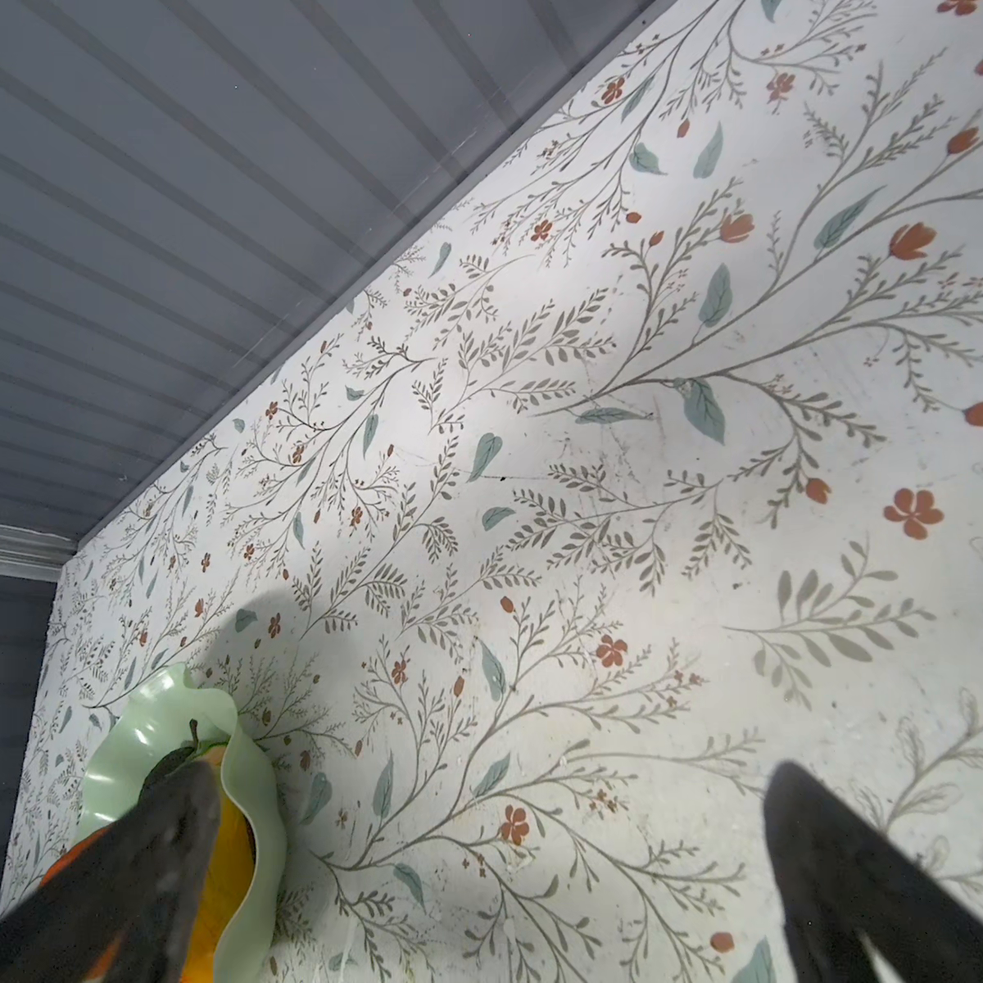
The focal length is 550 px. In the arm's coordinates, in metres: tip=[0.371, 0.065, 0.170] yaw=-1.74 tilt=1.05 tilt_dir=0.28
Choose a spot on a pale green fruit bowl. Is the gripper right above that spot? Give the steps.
Pale green fruit bowl: pixel (163, 701)
Spot straight below the gripper: (738, 765)
Gap right in the image ≈ -0.364 m
Gap up in the image ≈ 0.036 m
Image right, in the arm's axes = (cos(yaw), sin(yaw)) = (cos(-1.74), sin(-1.74)) = (-0.168, -0.986)
Image up, in the arm's axes = (-sin(yaw), cos(yaw)) = (0.986, -0.168)
Move = gap right × image right + gap up × image up = -0.364 × (-0.168, -0.986) + 0.036 × (0.986, -0.168) = (0.097, 0.353) m
New position = tip + move = (0.371, 0.065) + (0.097, 0.353) = (0.468, 0.418) m
Distance to move = √(0.097² + 0.353²) = 0.366 m
Lined up (within 0.02 m)? 0.366 ≥ 0.02, so no
